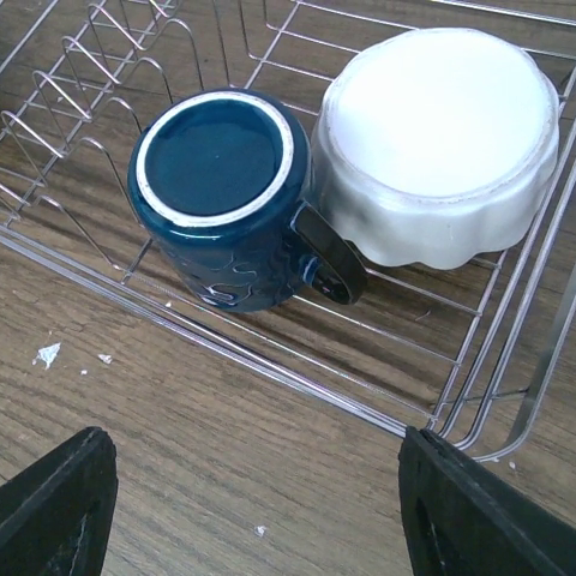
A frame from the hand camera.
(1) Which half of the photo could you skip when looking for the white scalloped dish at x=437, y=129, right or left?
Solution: left
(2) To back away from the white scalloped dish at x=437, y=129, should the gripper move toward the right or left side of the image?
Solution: left
